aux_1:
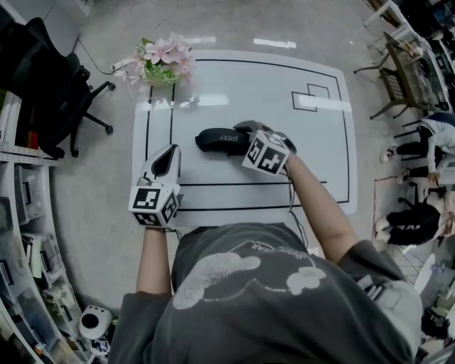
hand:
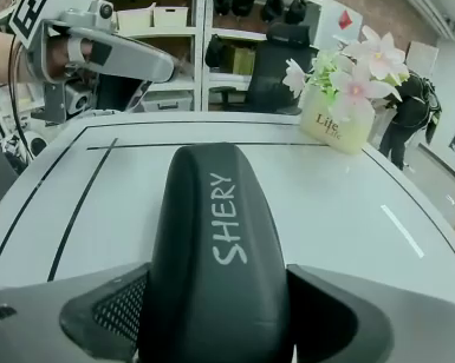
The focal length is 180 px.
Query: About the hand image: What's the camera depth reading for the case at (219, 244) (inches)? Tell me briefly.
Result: The case at (219, 244) is at a depth of 3.0 inches.
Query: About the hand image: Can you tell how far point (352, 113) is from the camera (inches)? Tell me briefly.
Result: Point (352, 113) lies at roughly 6.9 inches from the camera.
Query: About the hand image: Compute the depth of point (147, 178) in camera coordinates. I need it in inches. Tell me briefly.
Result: Along the camera's viewing axis, point (147, 178) is 7.1 inches out.
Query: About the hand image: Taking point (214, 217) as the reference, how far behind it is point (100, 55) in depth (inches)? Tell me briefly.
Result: With point (214, 217) set to zero depth, point (100, 55) sits at 1.2 inches.
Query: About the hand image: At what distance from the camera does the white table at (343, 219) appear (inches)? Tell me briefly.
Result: The depth of the white table at (343, 219) is 6.4 inches.
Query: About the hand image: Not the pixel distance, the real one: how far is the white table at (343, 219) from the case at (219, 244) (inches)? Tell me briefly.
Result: Going straight from the white table at (343, 219) to the case at (219, 244) covers 5.8 inches.
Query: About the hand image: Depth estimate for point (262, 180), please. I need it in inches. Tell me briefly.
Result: Point (262, 180) appears at a camera distance of 7.7 inches.
